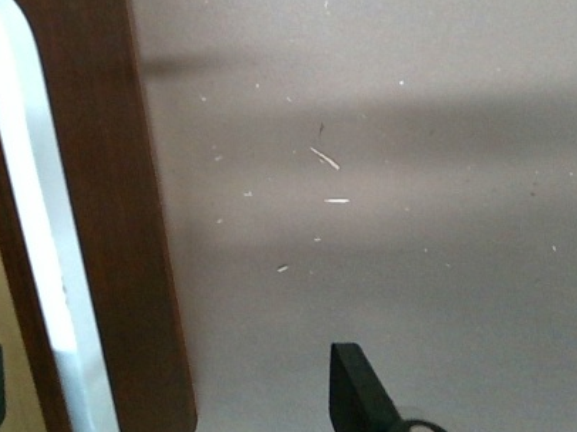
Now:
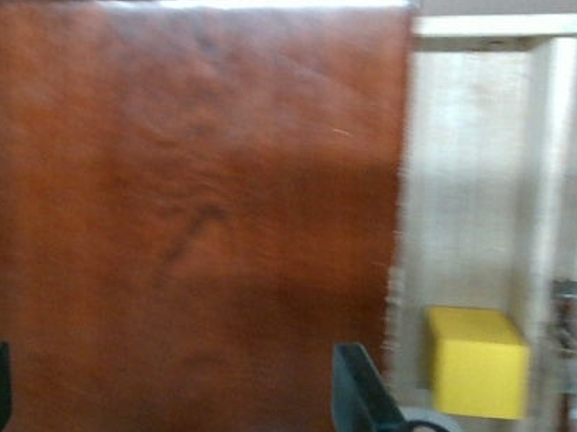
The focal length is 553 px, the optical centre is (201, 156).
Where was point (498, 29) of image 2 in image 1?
out of view
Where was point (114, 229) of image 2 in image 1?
out of view
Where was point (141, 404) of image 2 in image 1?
out of view
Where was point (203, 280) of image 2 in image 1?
out of view
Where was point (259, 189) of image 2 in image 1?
out of view
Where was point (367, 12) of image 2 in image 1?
out of view
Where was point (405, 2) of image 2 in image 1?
out of view
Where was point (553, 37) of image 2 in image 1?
out of view
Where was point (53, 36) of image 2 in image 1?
out of view
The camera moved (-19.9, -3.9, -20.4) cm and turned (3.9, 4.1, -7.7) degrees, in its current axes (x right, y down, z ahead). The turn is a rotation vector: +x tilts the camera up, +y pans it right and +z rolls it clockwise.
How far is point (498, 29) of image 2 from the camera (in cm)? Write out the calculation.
Same point in image 1: out of view, so can't triangulate
Depth ≈ 29.2 cm
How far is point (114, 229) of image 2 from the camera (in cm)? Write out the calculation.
Same point in image 1: out of view, so can't triangulate
Depth ≈ 31.7 cm
